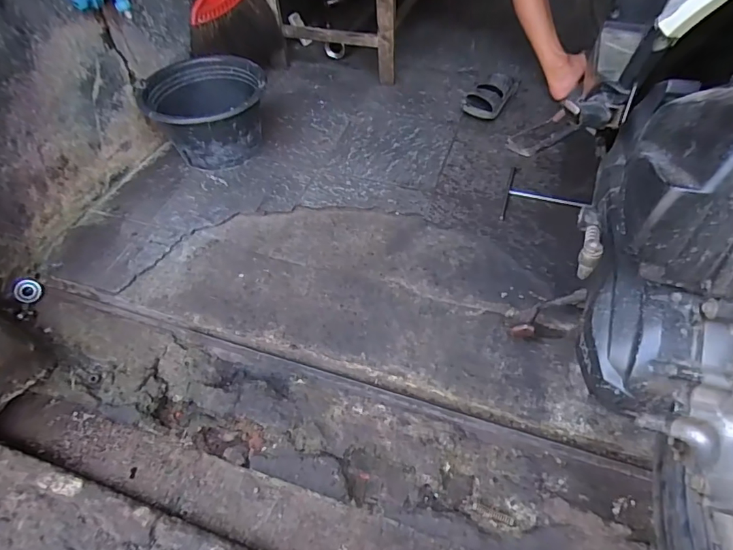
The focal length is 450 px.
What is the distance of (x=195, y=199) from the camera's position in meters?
1.088

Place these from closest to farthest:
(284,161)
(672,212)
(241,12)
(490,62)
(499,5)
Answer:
(672,212) < (284,161) < (241,12) < (490,62) < (499,5)

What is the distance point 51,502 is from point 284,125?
38.80 inches

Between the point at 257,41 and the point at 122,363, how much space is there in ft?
3.310

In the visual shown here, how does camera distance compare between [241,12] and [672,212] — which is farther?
[241,12]

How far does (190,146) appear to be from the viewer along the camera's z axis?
1.051 meters

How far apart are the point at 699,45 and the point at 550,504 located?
0.661m

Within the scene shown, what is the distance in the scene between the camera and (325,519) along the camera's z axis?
2.383ft

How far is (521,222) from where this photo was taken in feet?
3.286

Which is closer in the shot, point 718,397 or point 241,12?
point 718,397

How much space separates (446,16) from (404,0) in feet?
0.969

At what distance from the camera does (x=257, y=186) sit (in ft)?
3.625

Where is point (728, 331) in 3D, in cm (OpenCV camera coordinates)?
(32.7, 5.1, 40.6)

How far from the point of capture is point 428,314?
88.3cm

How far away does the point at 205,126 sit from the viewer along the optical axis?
1.011 m

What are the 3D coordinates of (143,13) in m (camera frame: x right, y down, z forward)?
(-0.522, -0.613, 1.071)

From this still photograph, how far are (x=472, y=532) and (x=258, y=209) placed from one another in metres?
0.774

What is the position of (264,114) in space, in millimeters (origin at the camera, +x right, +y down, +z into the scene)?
(-291, -461, 1300)

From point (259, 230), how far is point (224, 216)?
0.095 m

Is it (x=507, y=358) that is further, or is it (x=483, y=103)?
(x=483, y=103)

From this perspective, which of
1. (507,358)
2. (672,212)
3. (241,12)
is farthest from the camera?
(241,12)

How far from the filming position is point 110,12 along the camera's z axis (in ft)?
3.253

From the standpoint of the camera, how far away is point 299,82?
1.418m
